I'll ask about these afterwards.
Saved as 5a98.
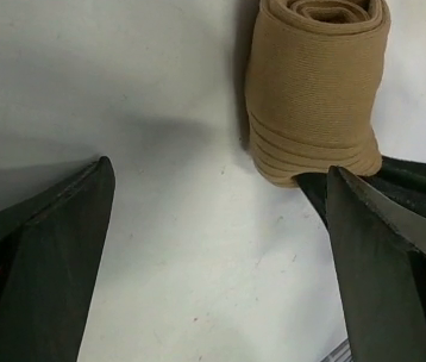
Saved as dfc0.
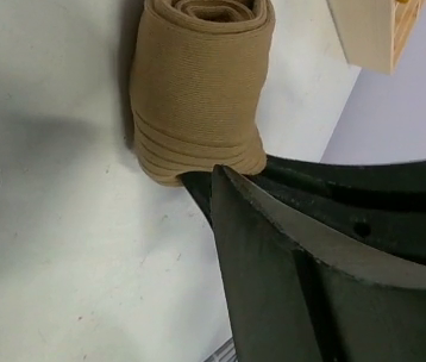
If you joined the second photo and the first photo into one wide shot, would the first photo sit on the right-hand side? No
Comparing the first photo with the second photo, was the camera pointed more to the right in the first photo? No
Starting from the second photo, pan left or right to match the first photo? Left
